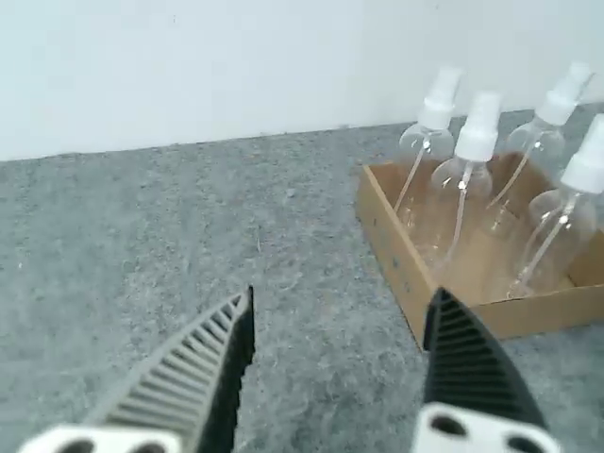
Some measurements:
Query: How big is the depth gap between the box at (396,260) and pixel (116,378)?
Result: 4.4 cm
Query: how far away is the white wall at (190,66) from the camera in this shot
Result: 38.9 cm
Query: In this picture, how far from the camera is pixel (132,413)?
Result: 7.9 cm
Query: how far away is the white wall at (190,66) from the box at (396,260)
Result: 25.9 cm
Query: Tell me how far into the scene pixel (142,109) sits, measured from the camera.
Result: 39.7 cm
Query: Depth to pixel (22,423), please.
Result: 22.1 cm
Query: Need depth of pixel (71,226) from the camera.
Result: 31.2 cm
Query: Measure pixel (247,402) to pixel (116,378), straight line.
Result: 7.5 cm
